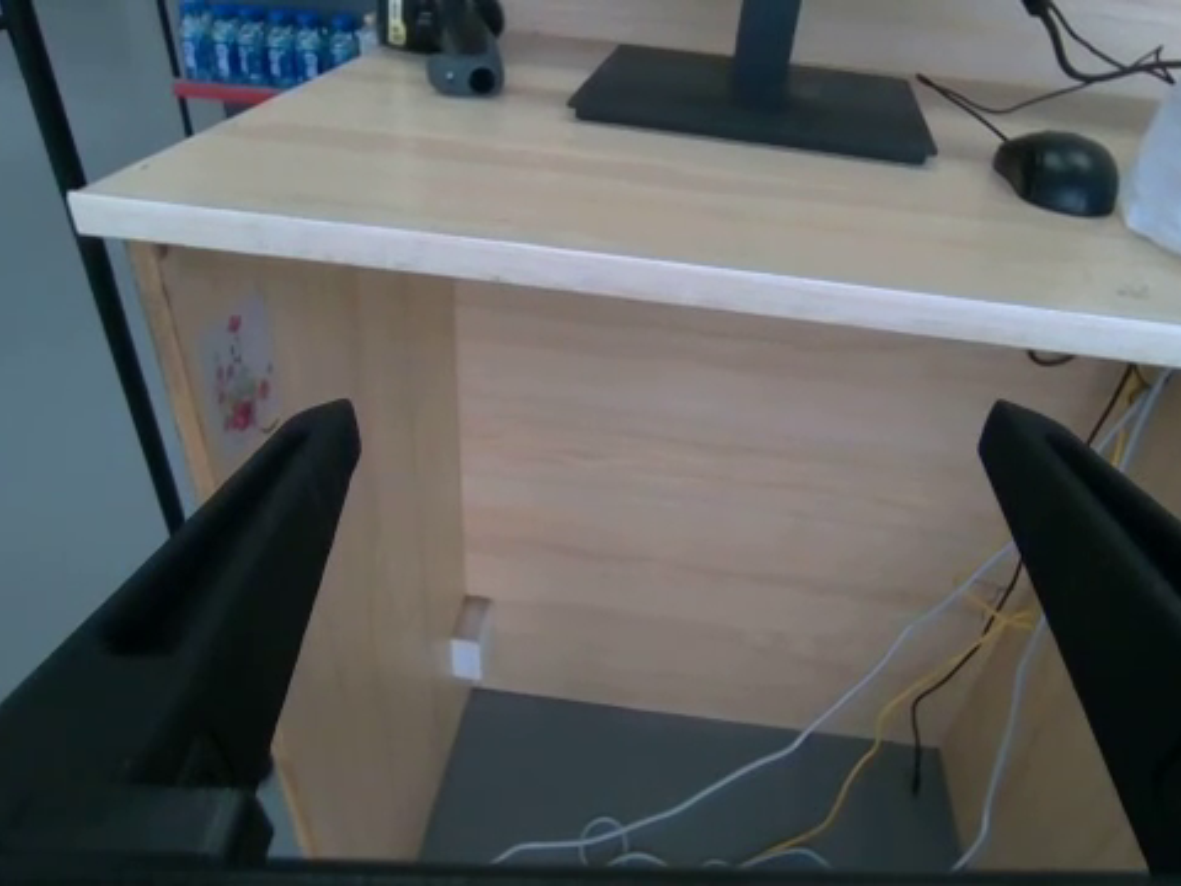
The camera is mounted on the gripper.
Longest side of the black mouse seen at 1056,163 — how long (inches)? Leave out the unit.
2.7
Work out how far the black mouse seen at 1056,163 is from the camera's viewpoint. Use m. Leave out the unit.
0.439
